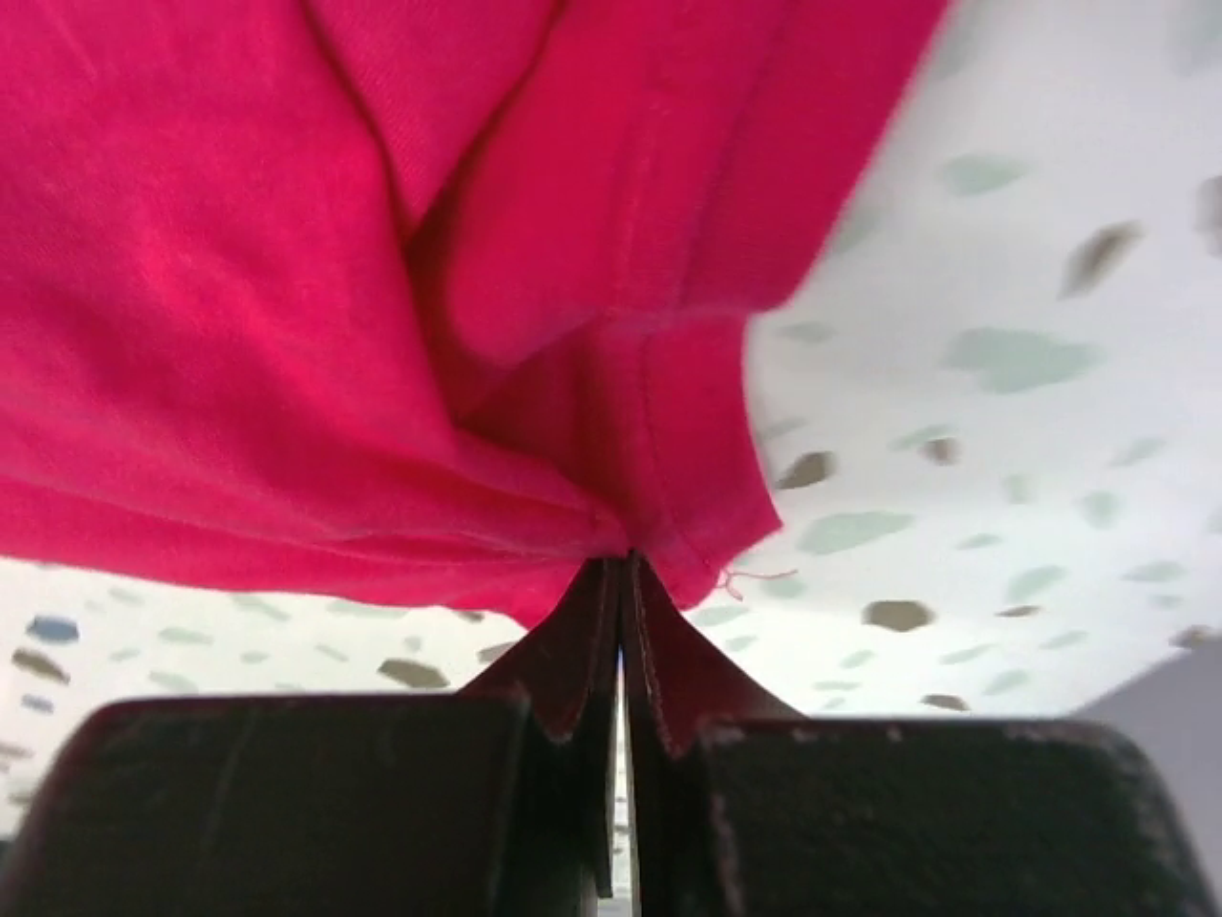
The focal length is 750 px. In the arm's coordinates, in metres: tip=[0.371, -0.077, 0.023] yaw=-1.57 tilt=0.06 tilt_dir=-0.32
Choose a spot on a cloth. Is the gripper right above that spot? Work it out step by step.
Cloth: pixel (379, 291)
Going straight down, the gripper lands at: (618, 506)
Gap right in the image ≈ -0.034 m
Gap up in the image ≈ 0.059 m
Image right, in the arm's axes = (cos(yaw), sin(yaw)) = (cos(-1.57), sin(-1.57)) = (0.001, -1.000)
Image up, in the arm's axes = (-sin(yaw), cos(yaw)) = (1.000, 0.001)
Move = gap right * image right + gap up * image up = -0.034 * (0.001, -1.000) + 0.059 * (1.000, 0.001) = (0.059, 0.034) m
Target = tip + move = (0.371, -0.077) + (0.059, 0.034) = (0.430, -0.043) m
Distance to move = sqrt(0.059^2 + 0.034^2) = 0.068 m
Lined up (within 0.02 m)? 0.068 >= 0.02, so no
